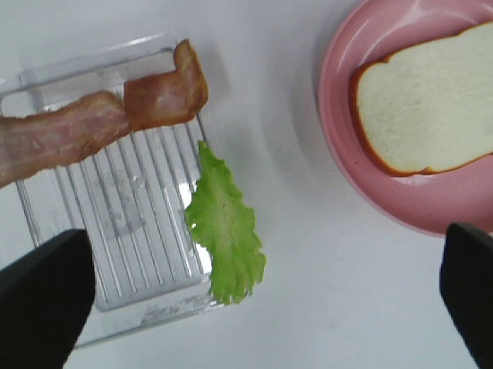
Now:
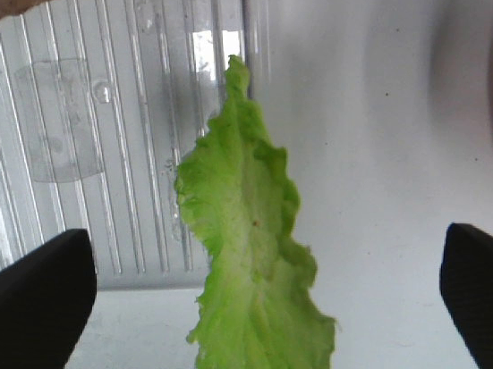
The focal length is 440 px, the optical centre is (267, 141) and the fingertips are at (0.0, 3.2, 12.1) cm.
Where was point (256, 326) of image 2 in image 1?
[235, 251]
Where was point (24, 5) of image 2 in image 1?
[97, 149]
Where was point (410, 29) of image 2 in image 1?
[280, 117]
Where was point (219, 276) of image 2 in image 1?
[216, 253]
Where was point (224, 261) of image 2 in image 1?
[218, 248]
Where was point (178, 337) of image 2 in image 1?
[202, 296]
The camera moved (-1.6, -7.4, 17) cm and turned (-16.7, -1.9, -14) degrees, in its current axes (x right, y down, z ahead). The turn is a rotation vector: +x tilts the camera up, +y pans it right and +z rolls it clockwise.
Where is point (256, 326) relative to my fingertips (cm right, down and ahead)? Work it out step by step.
Match in image 1: (235, 251)
Lens distortion: small
Without the rotation = (235, 251) rotated by (16.7, 1.9, 14) degrees = (241, 113)
Shift in y = 113 - 326 = -213 px
Pixels from centre = 113 - 141 = -28 px
Depth = (focal length × move down - pixels from centre × move ahead) / shift = (440 × (-7.4) - (-28) × 17) / (-213) = (-3256 - (-476)) / (-213) = -2780 / (-213) = 13.1 cm
Right of the camera = (x - centre x) × depth / focal length = (256 - 267) × 13.1 / 440 = -0.3 cm
Down from the camera = (y - centre y) × depth / focal length = (326 - 141) × 13.1 / 440 = 5.5 cm
Offset = (right, down, depth) - fingertips = (-0.3, 5.5, 13.1) - (0.0, 3.2, 12.1) = (-0.3, 2.3, 1.0) cm
Would closing now pinch that exact spot? no
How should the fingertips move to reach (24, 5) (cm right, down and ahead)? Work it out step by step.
Match in image 1: (97, 149)
Lens distortion: small
Without the rotation = (97, 149) rotated by (16.7, 1.9, 14) degrees = (124, -23)
Shift in x = 124 - 24 = 100 px
Pixels from centre = 124 - 267 = -143 px
Depth = (focal length × move right - pixels from centre × move ahead) / shift = (440 × (-1.6) - (-143) × 17) / 100 = (-704 - (-2431)) / 100 = 1727 / 100 = 17.3 cm
Right of the camera ≈ -9.4 cm
Down from the camera ≈ -5.3 cm
Offset = (right, down, depth) - fingertips = (-9.4, -5.3, 17.3) - (0.0, 3.2, 12.1) = (-9.4, -8.5, 5.2) cm
Would closing now pinch that exact spot? no
